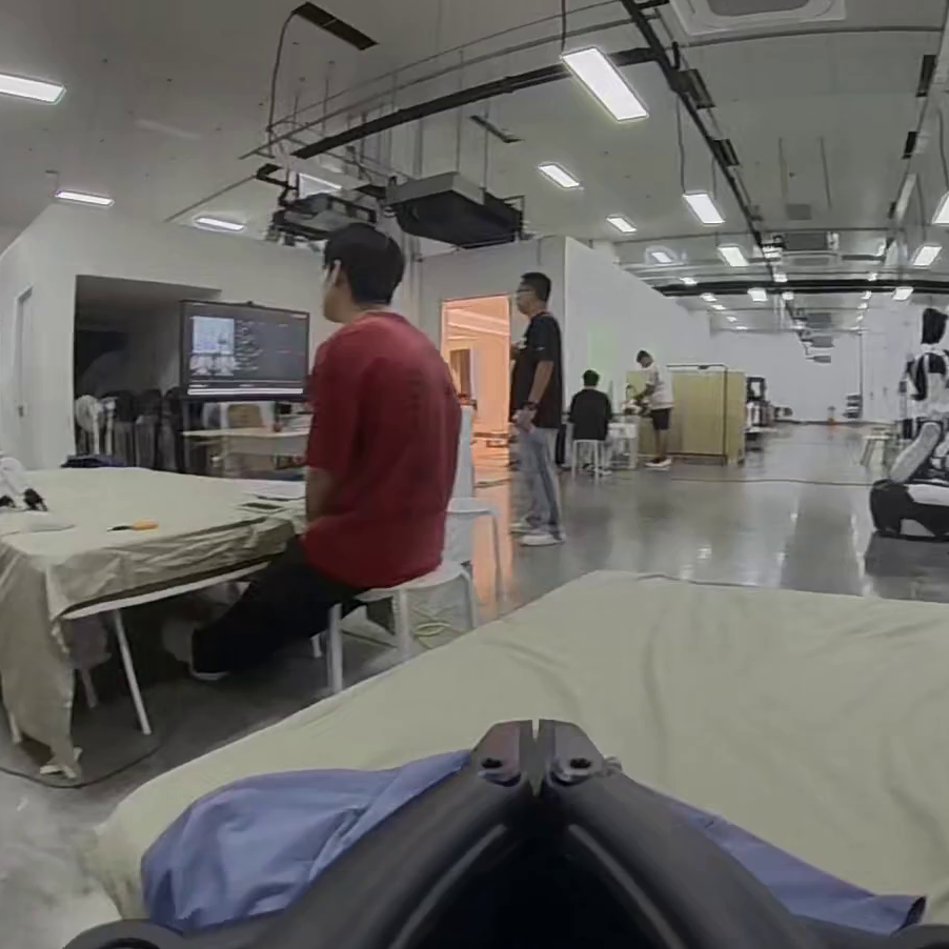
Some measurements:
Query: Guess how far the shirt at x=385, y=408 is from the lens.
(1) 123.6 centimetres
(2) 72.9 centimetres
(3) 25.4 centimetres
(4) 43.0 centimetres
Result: 1
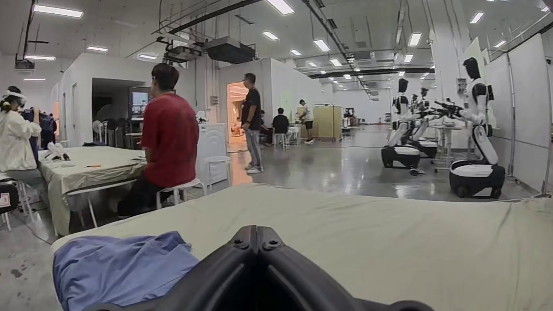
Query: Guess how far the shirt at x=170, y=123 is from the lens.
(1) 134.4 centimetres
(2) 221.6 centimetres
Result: 1
